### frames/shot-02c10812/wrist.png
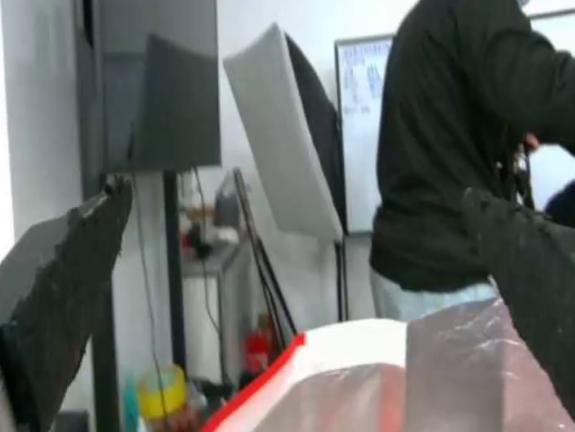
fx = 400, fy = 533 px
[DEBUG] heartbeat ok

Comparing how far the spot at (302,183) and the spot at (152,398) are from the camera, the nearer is the spot at (152,398).
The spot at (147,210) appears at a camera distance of 122.5 cm.
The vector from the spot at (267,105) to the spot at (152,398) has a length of 100.2 cm.
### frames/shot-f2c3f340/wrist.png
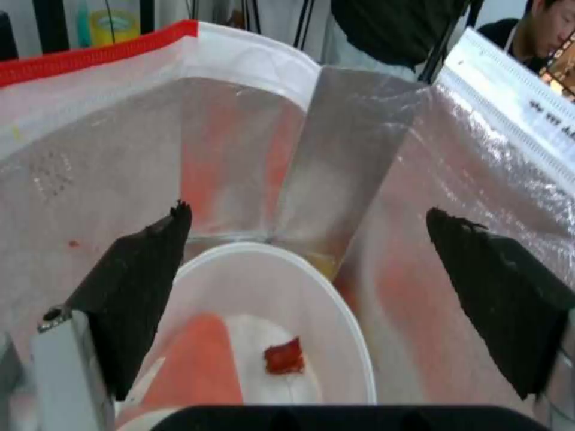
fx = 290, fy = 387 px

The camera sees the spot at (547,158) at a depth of 19.0 cm.
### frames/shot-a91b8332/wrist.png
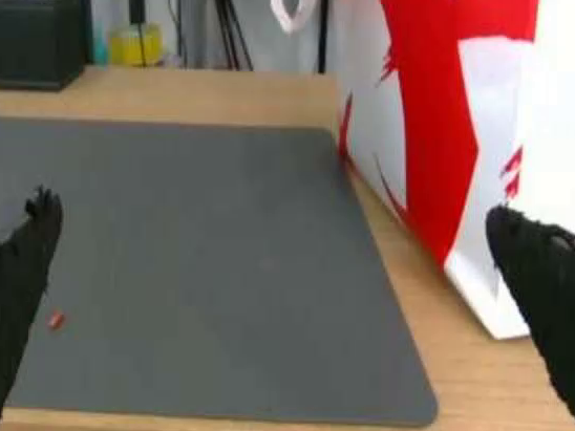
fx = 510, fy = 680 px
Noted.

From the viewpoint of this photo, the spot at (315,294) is 33.4 cm away.
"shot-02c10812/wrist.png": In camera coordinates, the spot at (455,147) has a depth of 98.0 cm.
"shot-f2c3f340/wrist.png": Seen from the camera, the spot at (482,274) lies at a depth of 9.1 cm.
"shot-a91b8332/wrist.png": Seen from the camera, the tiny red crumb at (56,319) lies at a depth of 28.9 cm.
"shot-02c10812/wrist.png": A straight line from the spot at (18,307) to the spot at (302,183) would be 166.7 cm long.
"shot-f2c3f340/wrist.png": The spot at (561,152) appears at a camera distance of 18.4 cm.
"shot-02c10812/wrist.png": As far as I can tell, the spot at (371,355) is 30.4 cm from the camera.
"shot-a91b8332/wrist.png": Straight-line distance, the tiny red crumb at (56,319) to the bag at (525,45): 28.2 cm.
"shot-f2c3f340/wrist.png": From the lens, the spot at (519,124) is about 19.9 cm away.
